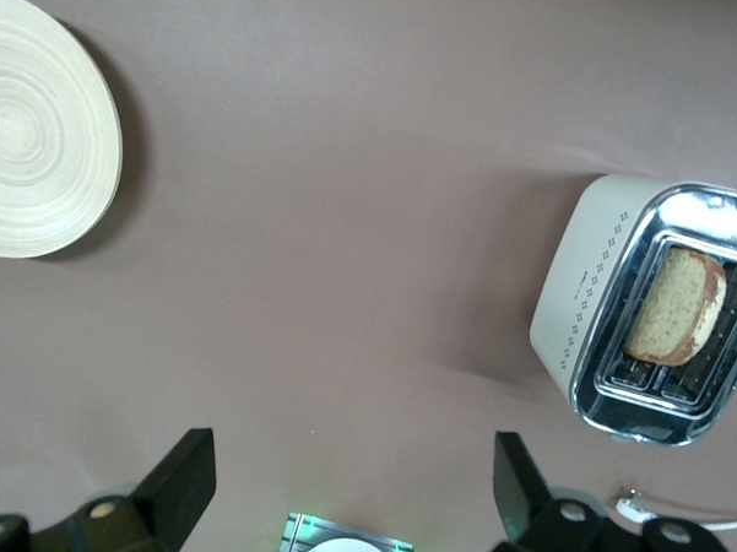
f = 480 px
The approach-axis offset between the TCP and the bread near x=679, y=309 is 24 cm.
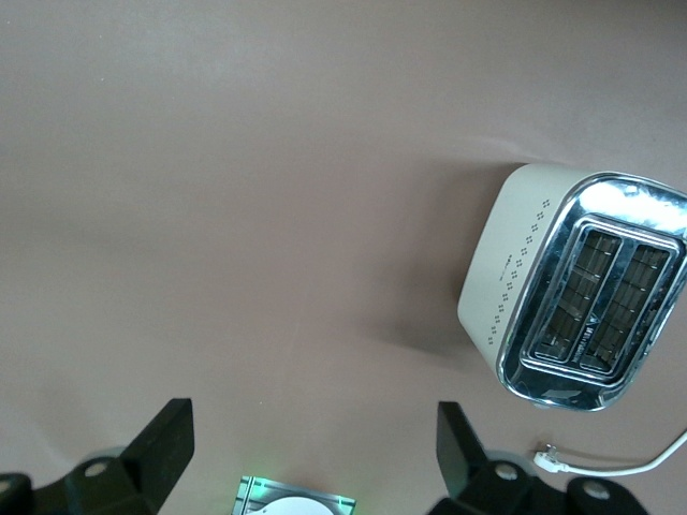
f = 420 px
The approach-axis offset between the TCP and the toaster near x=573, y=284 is 26 cm.
